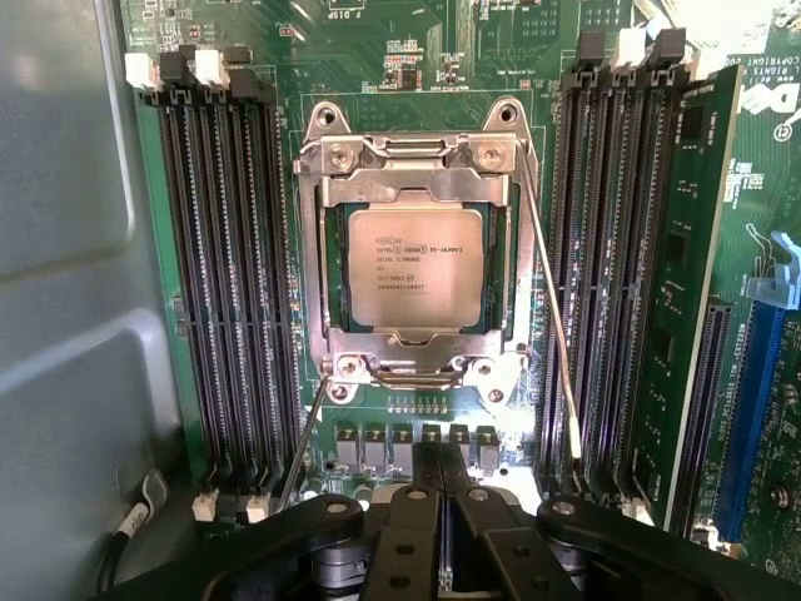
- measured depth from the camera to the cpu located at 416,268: 15.8 centimeters
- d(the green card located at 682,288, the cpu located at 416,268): 7.8 centimeters
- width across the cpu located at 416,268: 4.3 centimeters
